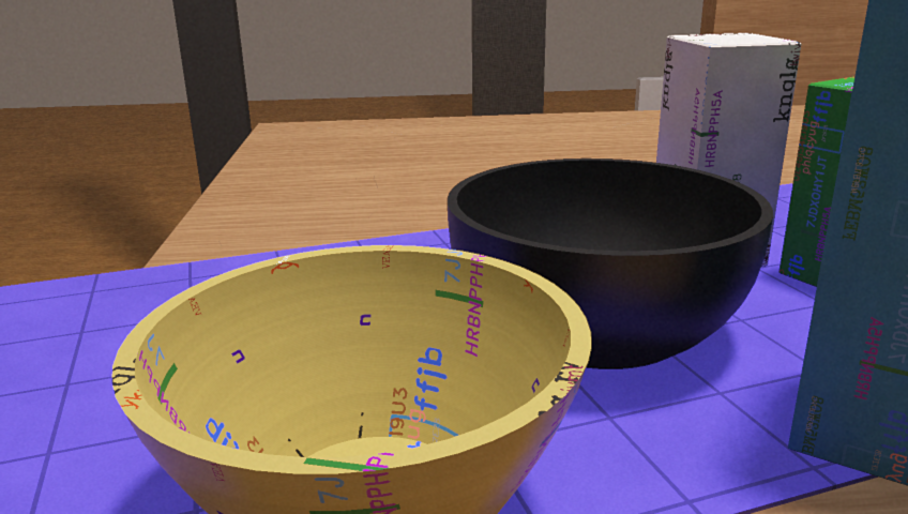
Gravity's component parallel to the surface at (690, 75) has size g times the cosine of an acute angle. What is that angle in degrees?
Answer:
0
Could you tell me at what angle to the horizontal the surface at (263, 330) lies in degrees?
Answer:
66
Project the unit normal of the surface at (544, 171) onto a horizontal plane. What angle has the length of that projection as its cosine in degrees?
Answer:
1
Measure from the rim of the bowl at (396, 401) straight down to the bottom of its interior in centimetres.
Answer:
5.4
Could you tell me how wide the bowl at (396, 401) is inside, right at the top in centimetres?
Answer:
10.7
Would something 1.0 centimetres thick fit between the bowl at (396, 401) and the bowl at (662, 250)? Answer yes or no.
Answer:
Yes
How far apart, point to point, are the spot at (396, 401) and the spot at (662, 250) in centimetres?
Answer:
9.8
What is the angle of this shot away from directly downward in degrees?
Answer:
68
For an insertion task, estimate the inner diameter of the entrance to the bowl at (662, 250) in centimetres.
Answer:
11.5
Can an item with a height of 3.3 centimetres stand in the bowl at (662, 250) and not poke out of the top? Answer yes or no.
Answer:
Yes
